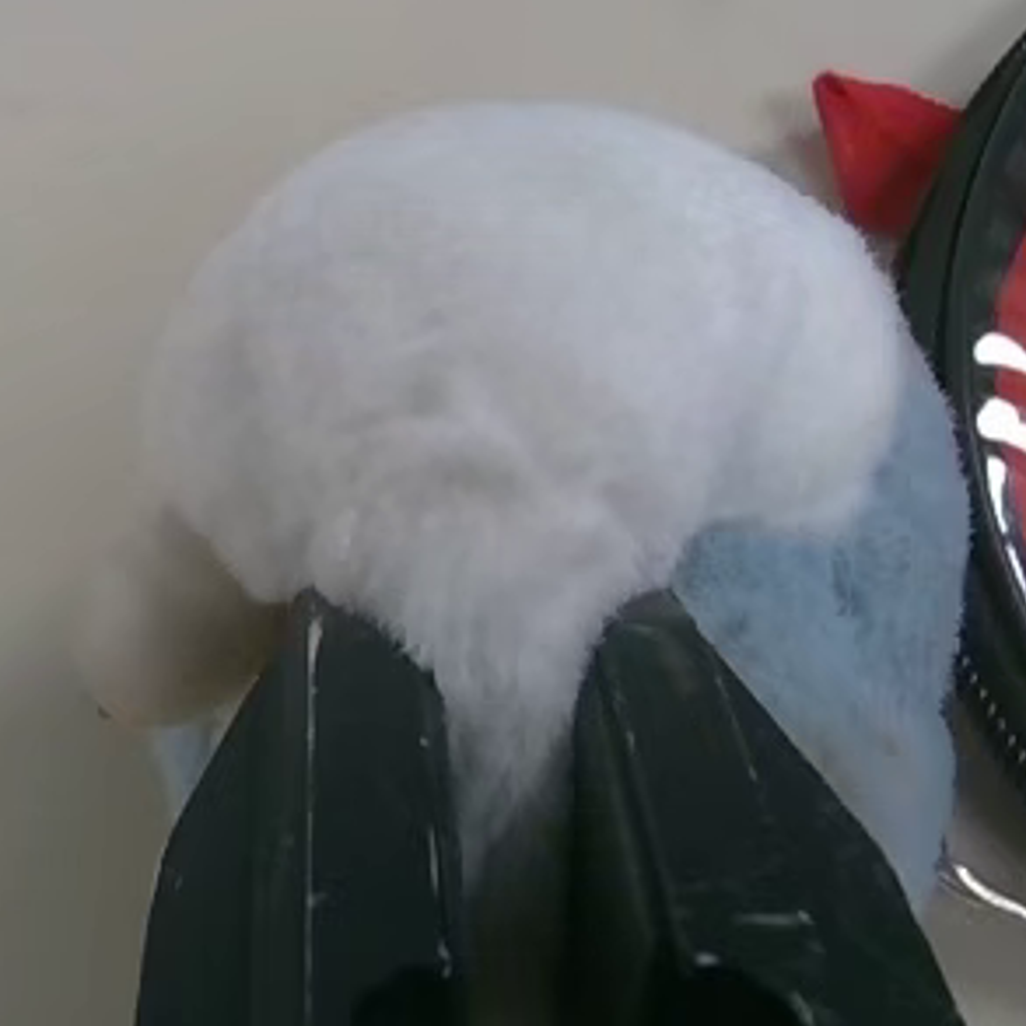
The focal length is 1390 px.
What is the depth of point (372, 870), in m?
0.065
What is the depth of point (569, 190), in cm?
9.8
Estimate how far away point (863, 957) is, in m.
0.063
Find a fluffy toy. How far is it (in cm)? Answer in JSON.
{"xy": [565, 425], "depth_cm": 8.5}
